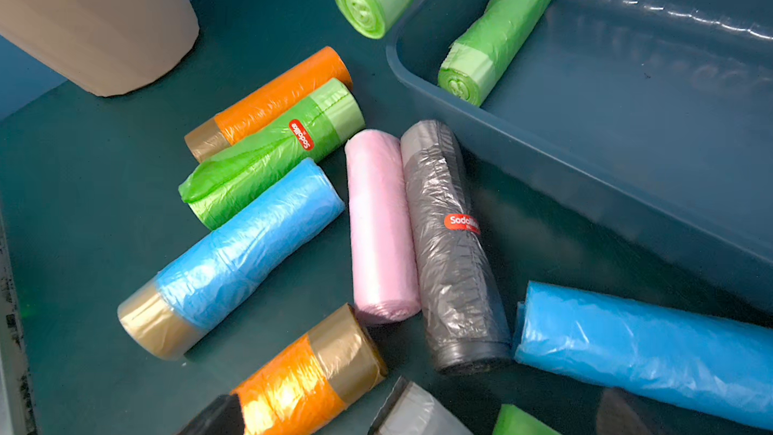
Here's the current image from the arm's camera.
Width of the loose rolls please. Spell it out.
forty-seven millimetres

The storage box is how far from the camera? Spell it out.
two hundred ten millimetres

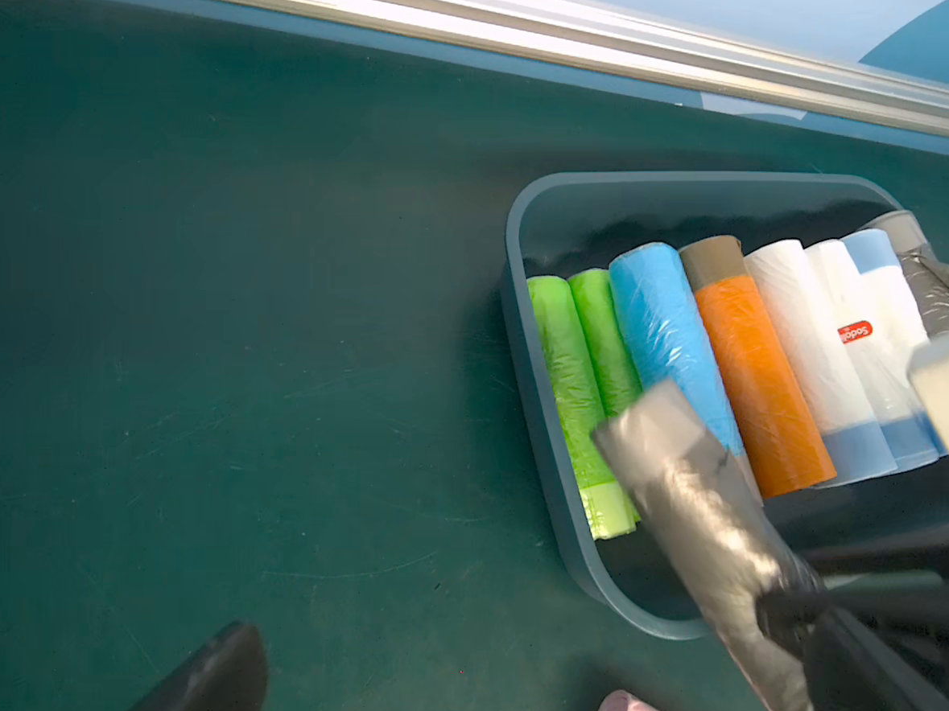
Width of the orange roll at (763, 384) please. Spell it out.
thirty-eight millimetres

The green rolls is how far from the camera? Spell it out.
three hundred twelve millimetres

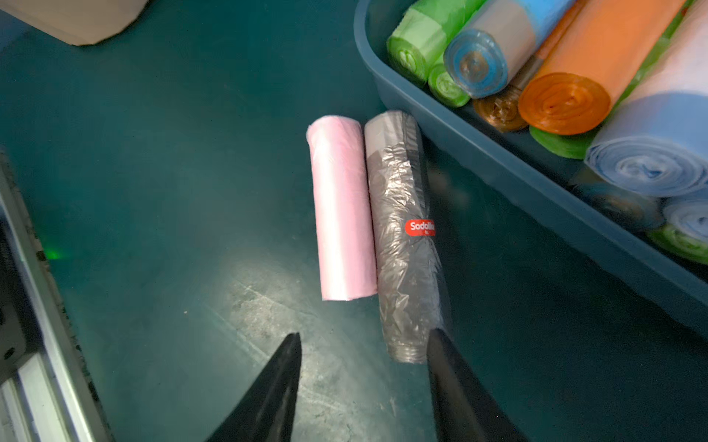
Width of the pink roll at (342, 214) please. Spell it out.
forty-one millimetres

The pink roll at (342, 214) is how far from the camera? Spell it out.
one hundred seventy-seven millimetres

